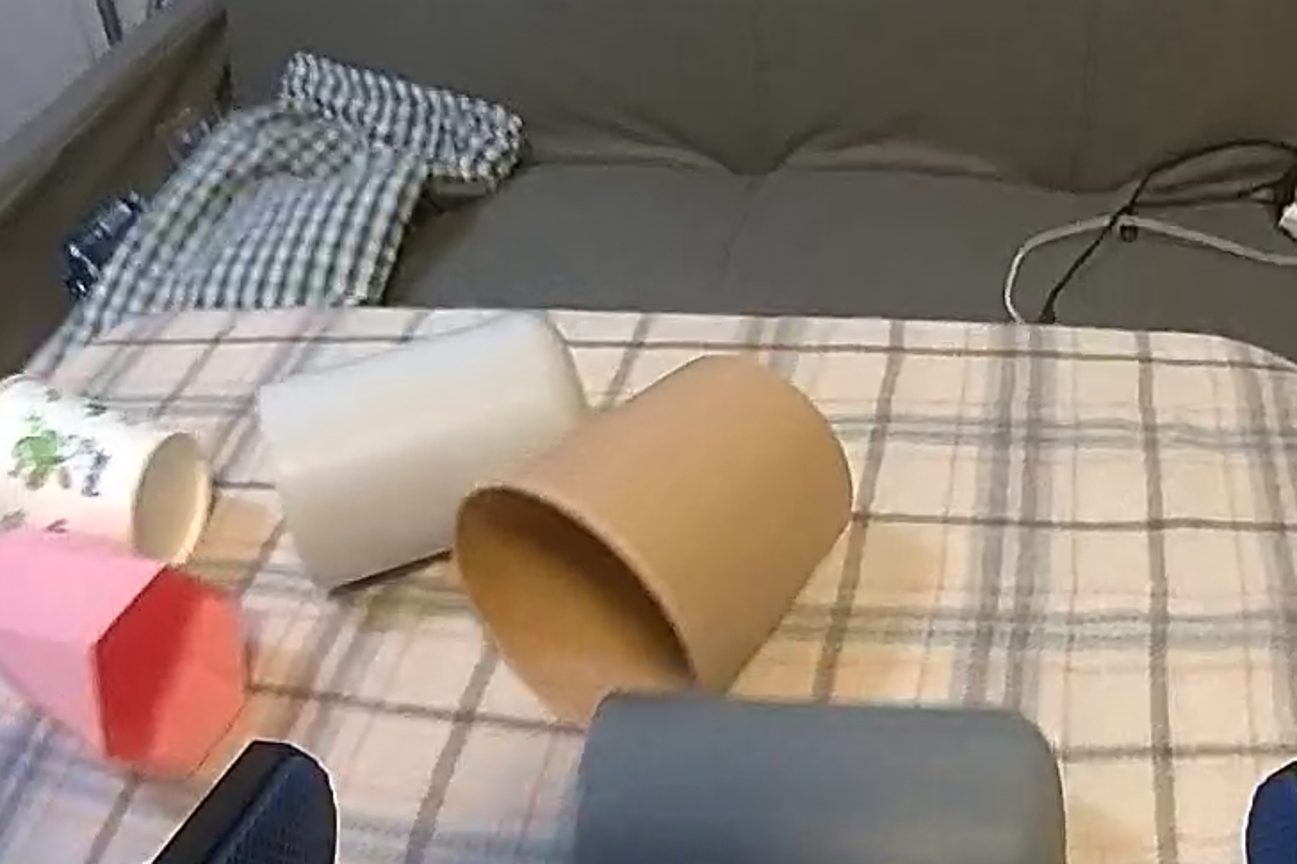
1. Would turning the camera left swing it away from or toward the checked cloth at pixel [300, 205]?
toward
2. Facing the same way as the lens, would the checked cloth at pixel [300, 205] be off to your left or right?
left
